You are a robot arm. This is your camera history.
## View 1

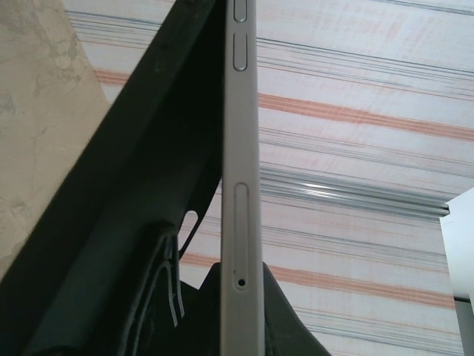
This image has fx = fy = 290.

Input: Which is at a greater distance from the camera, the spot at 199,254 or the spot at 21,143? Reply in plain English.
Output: It would be the spot at 199,254.
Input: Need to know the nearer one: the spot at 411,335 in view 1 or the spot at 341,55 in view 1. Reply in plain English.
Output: The nearer one is the spot at 341,55 in view 1.
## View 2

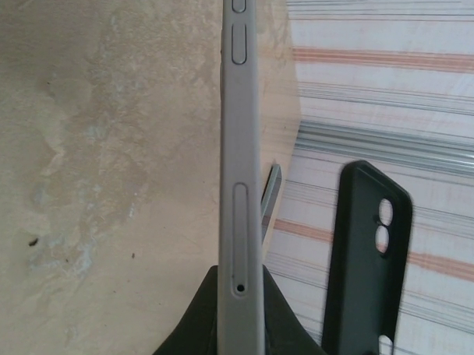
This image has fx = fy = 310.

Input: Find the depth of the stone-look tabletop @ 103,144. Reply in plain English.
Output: Estimated at 16.5 cm.
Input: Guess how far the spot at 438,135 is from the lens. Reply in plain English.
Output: It's 68.5 cm away.
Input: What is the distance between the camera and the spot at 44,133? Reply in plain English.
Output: 13.1 cm, roughly.
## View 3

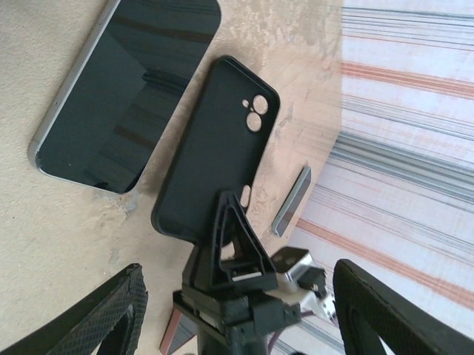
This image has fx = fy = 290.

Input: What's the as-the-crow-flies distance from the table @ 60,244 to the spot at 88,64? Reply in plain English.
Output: Somewhere around 10.8 cm.
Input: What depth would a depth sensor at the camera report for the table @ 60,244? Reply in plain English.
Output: Roughly 17.4 cm from the viewpoint.
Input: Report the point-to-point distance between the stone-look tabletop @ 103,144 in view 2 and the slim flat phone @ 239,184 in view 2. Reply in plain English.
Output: They're about 12.3 cm apart.
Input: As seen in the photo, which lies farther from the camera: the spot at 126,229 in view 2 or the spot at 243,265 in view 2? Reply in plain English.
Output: I'd go with the spot at 126,229 in view 2.
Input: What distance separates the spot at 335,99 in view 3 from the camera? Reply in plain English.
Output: Somewhere near 61.2 cm.
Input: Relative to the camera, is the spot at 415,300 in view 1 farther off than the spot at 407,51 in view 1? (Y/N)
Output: Y
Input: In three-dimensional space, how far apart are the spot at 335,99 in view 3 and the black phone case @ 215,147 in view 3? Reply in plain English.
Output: Just about 46.2 cm.
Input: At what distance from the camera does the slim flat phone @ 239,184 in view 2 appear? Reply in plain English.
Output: Around 6.9 cm.
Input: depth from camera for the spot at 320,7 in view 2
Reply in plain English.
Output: 44.6 cm.
